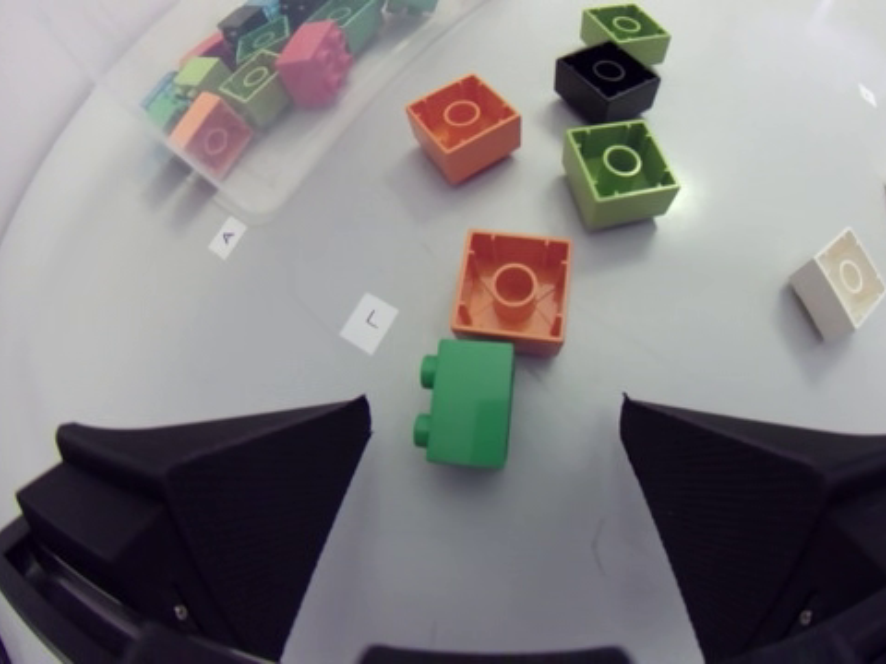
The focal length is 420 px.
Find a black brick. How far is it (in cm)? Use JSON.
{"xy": [606, 78], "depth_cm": 14.5}
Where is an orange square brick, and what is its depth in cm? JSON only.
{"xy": [515, 292], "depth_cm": 12.8}
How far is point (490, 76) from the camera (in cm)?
17.7
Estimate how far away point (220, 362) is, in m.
0.14
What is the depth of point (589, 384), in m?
0.13
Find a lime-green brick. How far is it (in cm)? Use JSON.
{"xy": [621, 170], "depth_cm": 14.0}
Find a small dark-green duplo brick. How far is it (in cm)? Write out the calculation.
Position in the image: (471, 406)
Endpoints: (458, 464), (469, 339)
Apparent size = √((469 - 458)² + (464 - 339)²) = 125 px
Physical size ≈ 3.1 cm
Distance = focal length × physical size / apparent size = 420 × 3.1 / 125 = 10.4 cm
